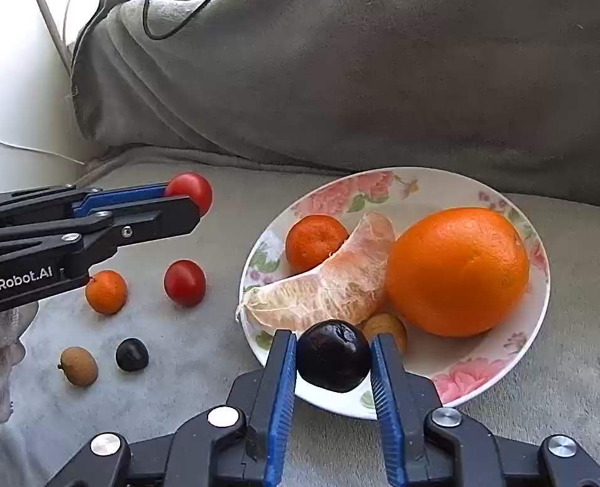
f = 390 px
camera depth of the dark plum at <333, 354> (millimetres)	112
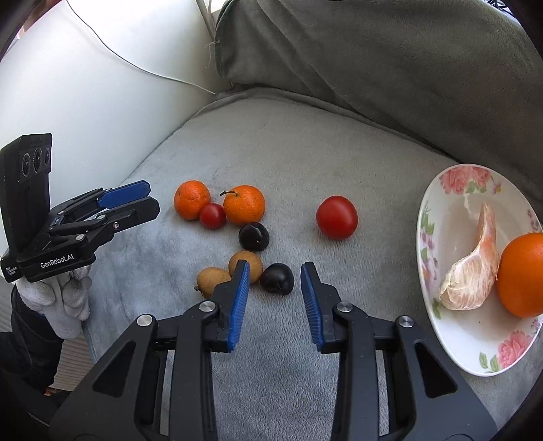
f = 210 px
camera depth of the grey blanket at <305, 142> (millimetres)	229
